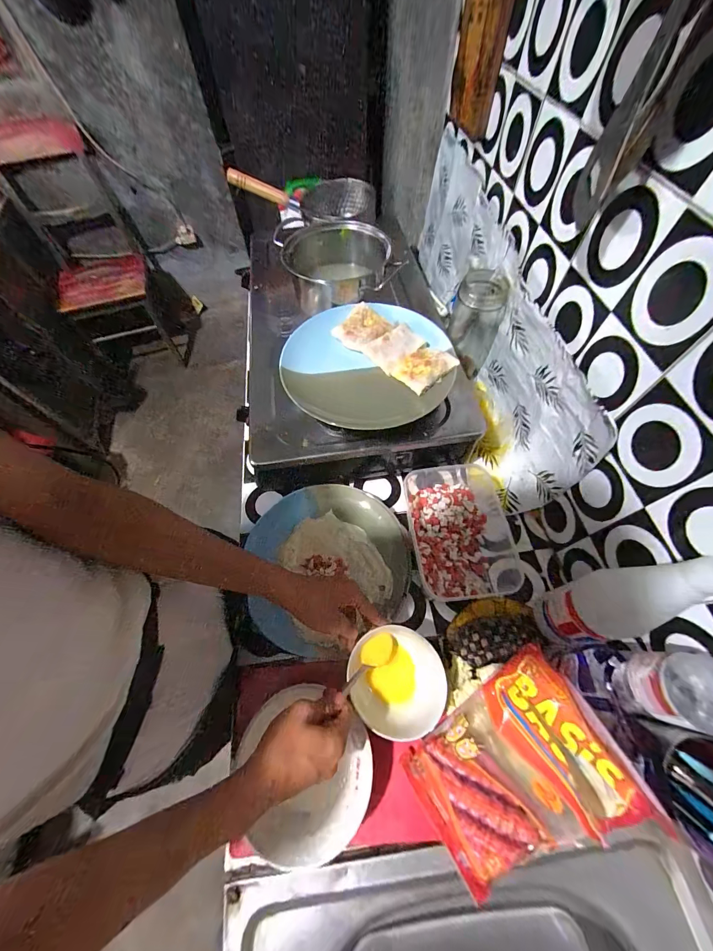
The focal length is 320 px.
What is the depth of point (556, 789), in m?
0.307
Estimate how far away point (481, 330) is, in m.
0.568
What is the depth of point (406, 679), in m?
0.381
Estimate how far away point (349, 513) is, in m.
0.488
